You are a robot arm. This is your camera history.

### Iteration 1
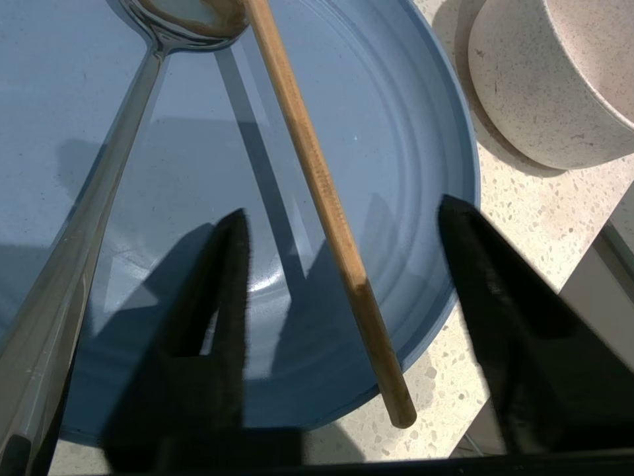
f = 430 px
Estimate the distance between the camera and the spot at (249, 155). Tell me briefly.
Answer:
That's 6.2 in.
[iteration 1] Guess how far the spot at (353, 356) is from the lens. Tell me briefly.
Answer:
Roughly 5.6 in.
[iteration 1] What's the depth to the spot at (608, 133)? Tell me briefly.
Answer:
Its depth is about 7.2 in.

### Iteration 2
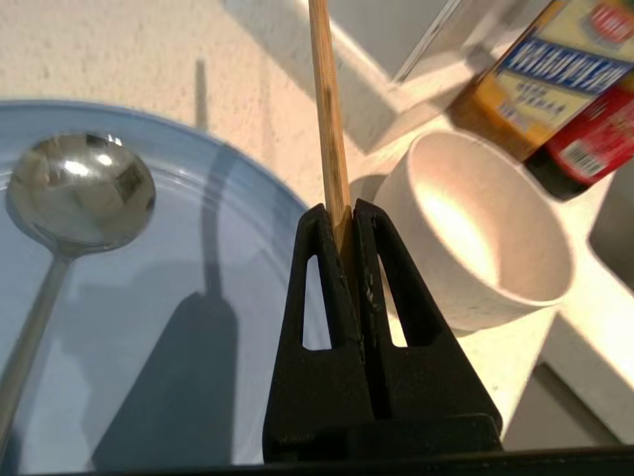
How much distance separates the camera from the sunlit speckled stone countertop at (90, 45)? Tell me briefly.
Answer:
Roughly 9.5 in.
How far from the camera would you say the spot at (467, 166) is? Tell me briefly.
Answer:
Around 10.6 in.
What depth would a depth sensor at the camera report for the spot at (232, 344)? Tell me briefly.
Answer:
Around 6.9 in.
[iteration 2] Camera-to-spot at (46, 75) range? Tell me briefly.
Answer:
Maybe 8.4 in.
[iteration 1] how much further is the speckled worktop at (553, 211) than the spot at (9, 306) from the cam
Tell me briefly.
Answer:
4.6 in.
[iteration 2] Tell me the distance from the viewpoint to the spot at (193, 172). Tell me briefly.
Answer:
8.0 in or so.
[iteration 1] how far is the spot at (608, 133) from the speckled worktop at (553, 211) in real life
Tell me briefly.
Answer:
Estimated: 2.1 in.
